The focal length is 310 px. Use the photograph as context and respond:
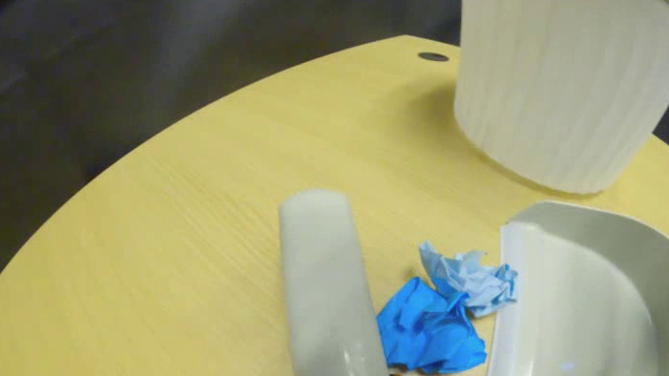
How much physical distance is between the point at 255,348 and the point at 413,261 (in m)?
0.123

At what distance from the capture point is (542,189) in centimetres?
23.5

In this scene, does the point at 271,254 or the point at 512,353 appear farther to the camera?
the point at 271,254

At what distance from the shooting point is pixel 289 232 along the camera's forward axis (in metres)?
0.145

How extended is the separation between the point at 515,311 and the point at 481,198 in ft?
0.365

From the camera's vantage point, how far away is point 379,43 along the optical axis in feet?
1.920

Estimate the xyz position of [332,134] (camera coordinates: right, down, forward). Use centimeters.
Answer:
(-0.2, -6.5, 31.5)

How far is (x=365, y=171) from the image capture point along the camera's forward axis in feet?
0.872

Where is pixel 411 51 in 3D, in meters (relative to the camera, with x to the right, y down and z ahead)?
(0.146, -0.317, 0.535)

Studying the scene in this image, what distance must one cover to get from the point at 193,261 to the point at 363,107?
10.58 inches

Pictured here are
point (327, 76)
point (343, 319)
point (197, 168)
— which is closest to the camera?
point (343, 319)

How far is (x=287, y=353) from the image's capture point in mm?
151

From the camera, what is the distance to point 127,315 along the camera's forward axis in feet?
0.578

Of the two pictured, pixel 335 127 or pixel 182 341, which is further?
pixel 335 127

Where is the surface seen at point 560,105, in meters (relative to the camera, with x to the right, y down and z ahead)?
(0.164, -0.081, 0.173)

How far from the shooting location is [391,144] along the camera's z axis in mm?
294

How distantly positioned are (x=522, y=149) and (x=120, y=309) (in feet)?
1.202

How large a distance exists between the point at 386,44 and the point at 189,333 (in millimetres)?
653

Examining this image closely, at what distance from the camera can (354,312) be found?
115 millimetres

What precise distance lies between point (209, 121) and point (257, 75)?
175 mm

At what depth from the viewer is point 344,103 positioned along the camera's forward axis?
0.367 meters

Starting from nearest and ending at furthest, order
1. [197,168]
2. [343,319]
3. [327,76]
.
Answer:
[343,319] → [197,168] → [327,76]

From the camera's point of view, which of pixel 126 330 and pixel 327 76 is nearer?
pixel 126 330
